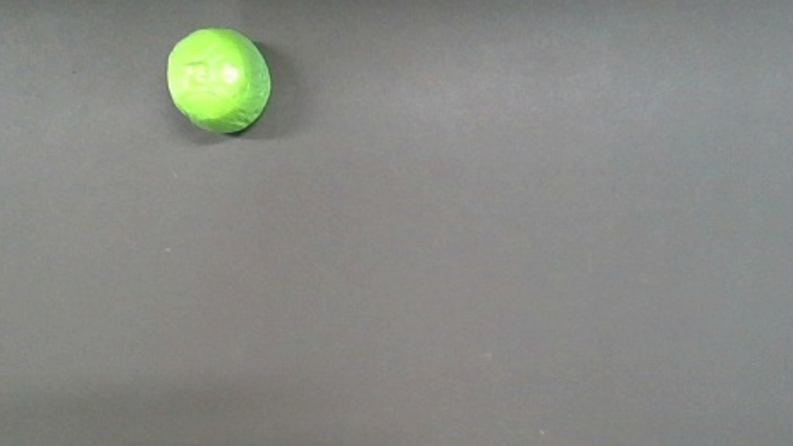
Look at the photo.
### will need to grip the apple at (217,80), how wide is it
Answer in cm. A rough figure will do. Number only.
8

